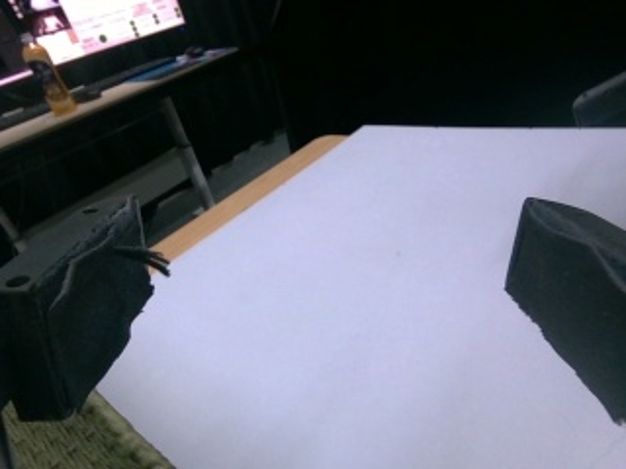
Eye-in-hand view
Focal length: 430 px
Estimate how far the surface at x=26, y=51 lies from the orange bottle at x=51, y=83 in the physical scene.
Approximately 9.2 cm.
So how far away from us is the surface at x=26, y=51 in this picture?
Approximately 109.4 cm.
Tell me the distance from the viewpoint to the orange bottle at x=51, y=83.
Approximately 114.6 cm.
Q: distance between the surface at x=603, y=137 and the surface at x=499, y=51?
Approximately 32.0 cm.
